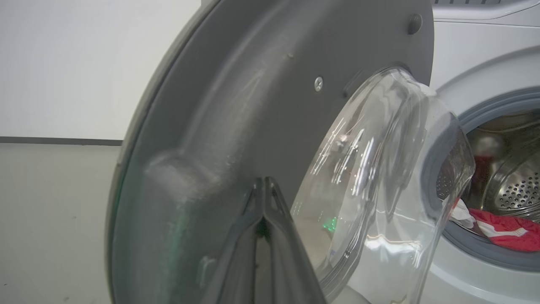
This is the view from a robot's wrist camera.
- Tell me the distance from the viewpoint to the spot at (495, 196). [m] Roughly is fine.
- The spot at (495, 196) sits about 0.41 m away.
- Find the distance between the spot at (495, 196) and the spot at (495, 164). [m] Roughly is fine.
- roughly 0.07 m
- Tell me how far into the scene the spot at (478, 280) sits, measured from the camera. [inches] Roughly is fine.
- Roughly 16 in.
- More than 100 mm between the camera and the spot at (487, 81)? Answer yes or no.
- Yes.
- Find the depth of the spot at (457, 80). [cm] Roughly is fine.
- 38 cm from the camera.
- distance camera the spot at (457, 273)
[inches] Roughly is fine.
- 17 in or so.
